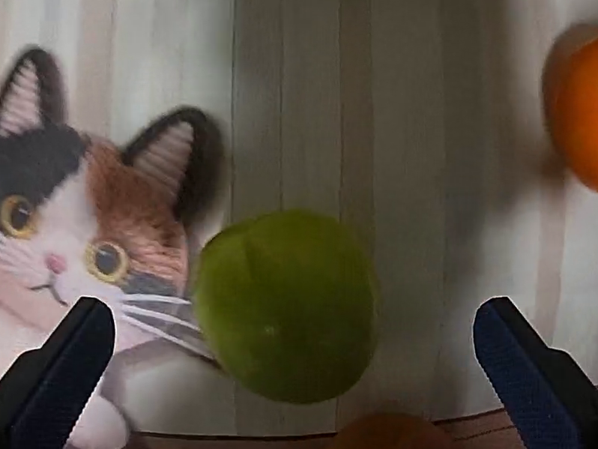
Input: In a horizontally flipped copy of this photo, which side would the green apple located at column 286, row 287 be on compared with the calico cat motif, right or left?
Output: left
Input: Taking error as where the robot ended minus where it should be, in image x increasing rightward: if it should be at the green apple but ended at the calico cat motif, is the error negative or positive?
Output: negative
